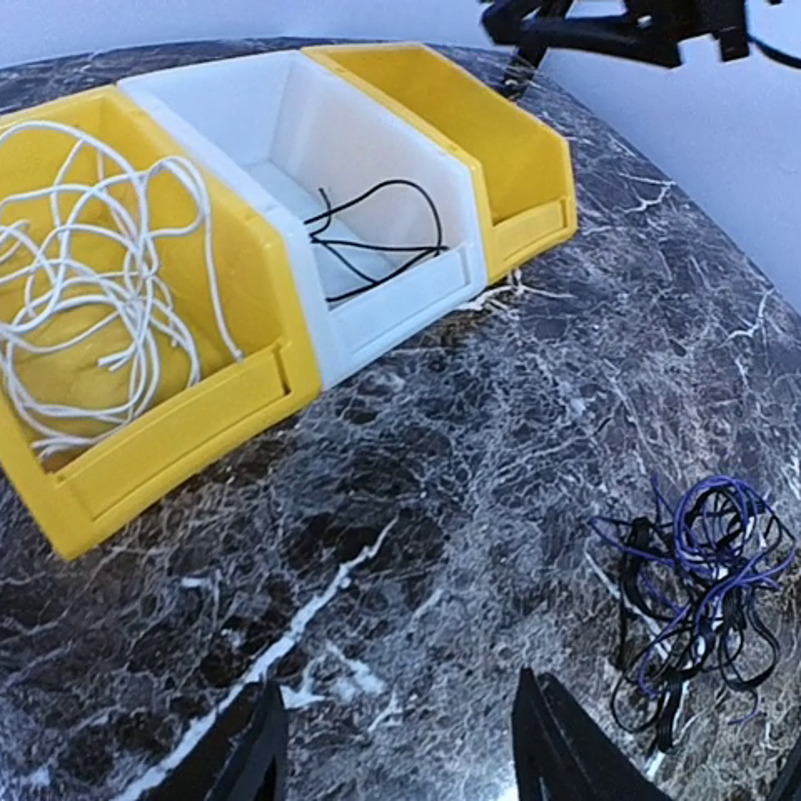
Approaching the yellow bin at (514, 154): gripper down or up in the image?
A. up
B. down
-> A.
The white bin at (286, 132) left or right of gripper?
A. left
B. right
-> A.
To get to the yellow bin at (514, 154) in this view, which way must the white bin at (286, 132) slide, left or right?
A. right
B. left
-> A.
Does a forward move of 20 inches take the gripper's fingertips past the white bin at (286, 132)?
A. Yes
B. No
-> A.
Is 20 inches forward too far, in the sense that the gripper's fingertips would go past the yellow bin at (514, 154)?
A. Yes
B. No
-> A.
